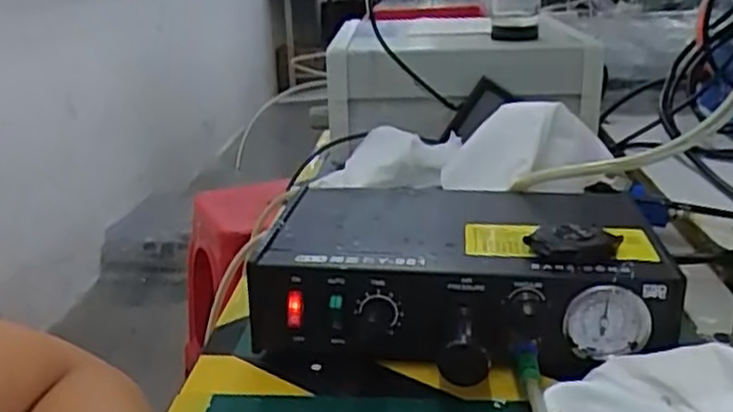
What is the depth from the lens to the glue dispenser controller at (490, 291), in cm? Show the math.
Opposite edges: (248, 283), (686, 291)
Physical size parallel to the image plane ~ 26.8 cm
Apparent size = sqrt((686 - 248)**2 + (291 - 283)**2) = 438 px
Focal length ~ 740 px
Depth = focal length * physical size / apparent size = 740 * 26.8 / 438 = 45.3 cm
